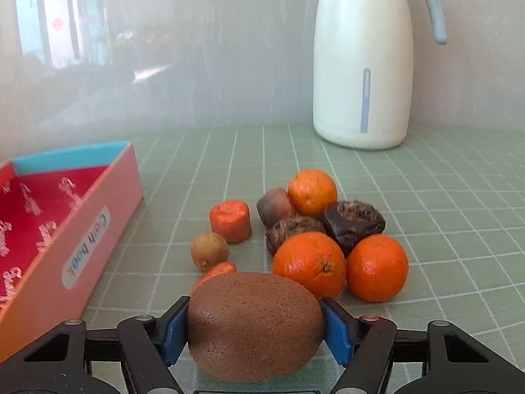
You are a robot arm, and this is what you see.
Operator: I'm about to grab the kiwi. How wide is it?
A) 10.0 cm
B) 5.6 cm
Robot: B
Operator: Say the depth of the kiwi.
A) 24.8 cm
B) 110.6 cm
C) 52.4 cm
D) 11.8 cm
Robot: D
